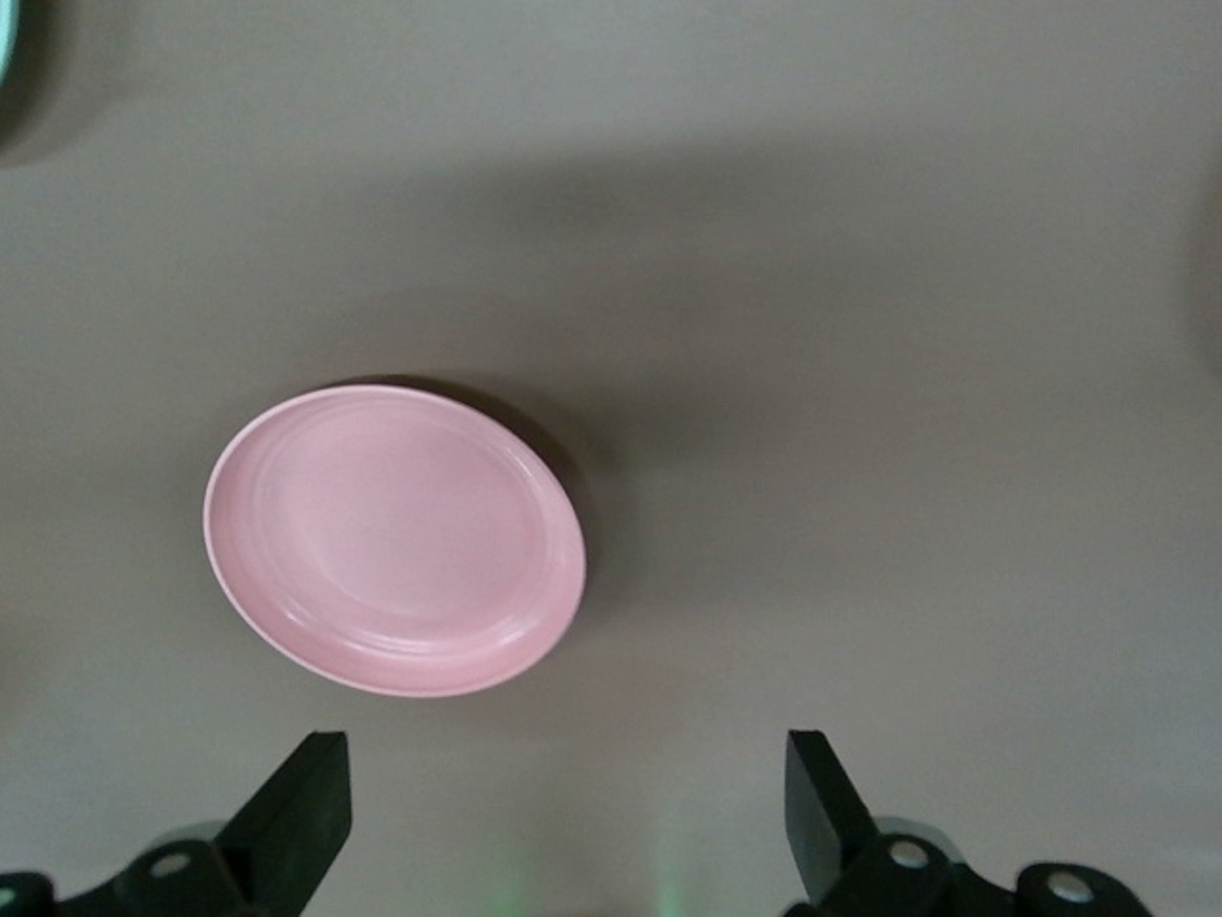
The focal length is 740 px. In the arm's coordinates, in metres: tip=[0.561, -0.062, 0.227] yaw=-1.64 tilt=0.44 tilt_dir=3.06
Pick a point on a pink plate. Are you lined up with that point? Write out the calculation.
Pink plate: pixel (392, 535)
Where the gripper would land: (596, 357)
Offset right in the picture ≈ -0.116 m
Offset up in the picture ≈ -0.101 m
Picture right, in the arm's axes = (cos(yaw), sin(yaw)) = (cos(-1.64), sin(-1.64)) = (-0.069, -0.998)
Picture up, in the arm's axes = (-sin(yaw), cos(yaw)) = (0.998, -0.069)
Move = offset right × picture right + offset up × picture up = -0.116 × (-0.069, -0.998) + (-0.101) × (0.998, -0.069) = (-0.093, 0.123) m
New position = tip + move = (0.561, -0.062) + (-0.093, 0.123) = (0.468, 0.061) m
Length of the move = √((-0.093)² + 0.123²) = 0.154 m
Lined up (within 0.02 m)? 0.154 ≥ 0.02, so no
